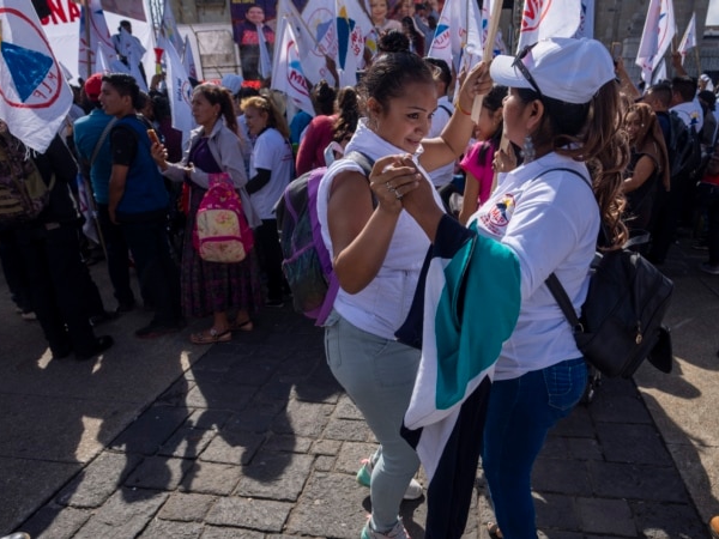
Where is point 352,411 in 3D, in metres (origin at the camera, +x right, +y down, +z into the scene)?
(-0.04, 0.93, 3.65)

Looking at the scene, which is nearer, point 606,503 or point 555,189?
point 555,189

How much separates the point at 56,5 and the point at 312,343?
11.8ft

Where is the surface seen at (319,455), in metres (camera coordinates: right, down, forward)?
(-0.23, 1.07, 3.21)

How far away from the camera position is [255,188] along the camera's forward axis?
5.00 m

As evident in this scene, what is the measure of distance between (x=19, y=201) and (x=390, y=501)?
336 cm

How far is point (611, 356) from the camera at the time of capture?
180cm

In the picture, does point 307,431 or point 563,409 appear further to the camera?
point 307,431

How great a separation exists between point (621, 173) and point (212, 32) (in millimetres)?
25493

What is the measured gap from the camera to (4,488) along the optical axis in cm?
309

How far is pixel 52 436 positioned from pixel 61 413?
278mm

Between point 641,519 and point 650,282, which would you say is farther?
point 641,519

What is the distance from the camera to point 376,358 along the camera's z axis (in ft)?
6.59

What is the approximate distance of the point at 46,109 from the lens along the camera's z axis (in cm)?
321

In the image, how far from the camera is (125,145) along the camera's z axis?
14.7 feet

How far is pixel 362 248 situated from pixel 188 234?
11.6 feet

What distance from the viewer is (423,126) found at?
1.98 m

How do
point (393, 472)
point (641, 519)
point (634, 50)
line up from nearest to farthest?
1. point (393, 472)
2. point (641, 519)
3. point (634, 50)

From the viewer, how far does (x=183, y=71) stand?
5417 millimetres

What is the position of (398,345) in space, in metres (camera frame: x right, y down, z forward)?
(0.14, 0.28, 2.02)

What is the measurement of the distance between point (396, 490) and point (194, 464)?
1453mm

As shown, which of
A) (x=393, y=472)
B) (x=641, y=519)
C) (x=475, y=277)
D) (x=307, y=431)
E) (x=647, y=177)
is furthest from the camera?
(x=647, y=177)

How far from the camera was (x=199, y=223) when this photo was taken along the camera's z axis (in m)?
4.53
